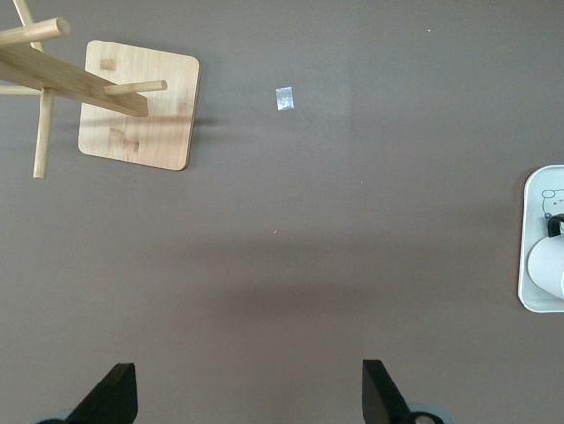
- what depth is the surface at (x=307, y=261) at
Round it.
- 0.58 m
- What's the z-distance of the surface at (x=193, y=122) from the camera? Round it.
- 0.55 m
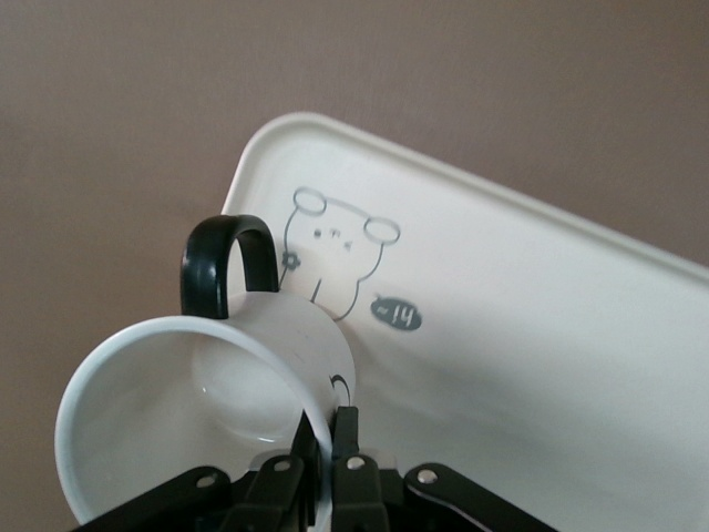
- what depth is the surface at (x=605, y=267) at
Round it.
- 0.22 m
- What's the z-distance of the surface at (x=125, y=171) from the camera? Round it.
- 0.24 m
